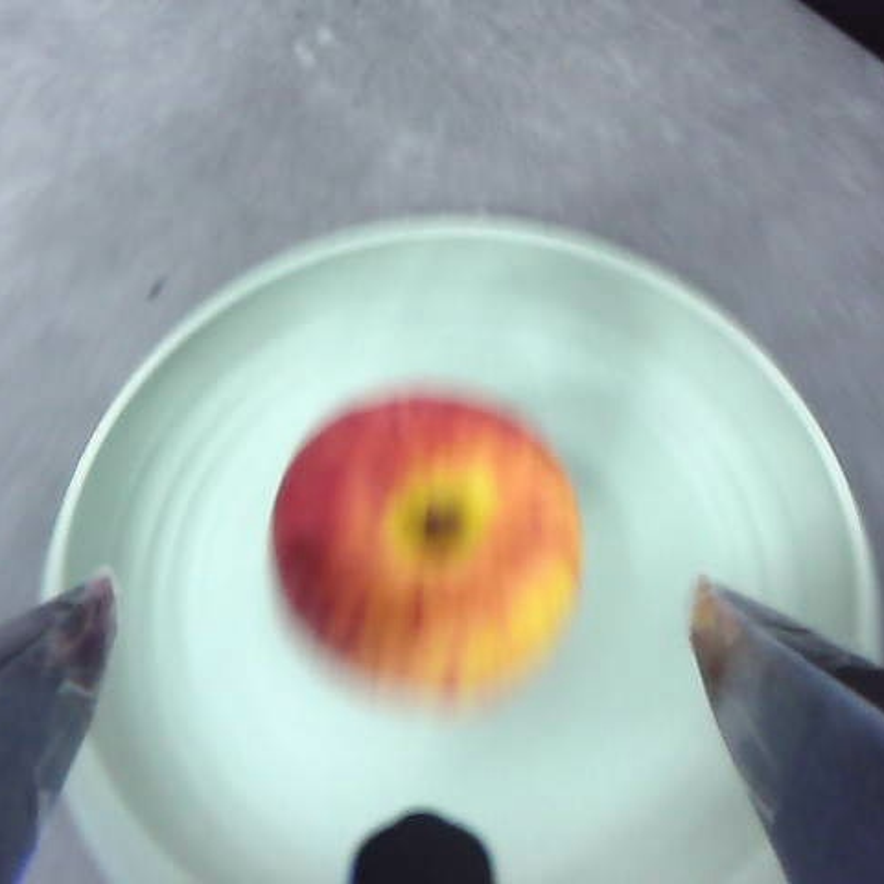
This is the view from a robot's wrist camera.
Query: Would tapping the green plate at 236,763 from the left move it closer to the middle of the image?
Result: yes
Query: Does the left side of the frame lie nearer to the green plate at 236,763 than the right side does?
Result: yes
